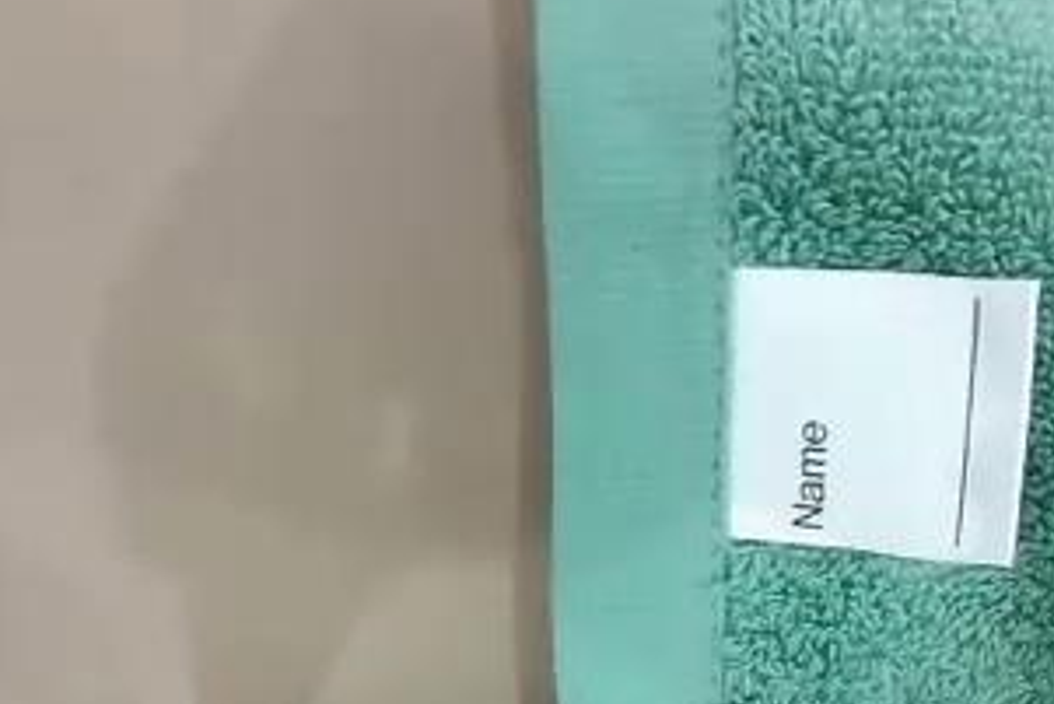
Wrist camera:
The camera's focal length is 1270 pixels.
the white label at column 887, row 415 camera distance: 13.2 cm
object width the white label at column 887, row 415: 3.2 cm
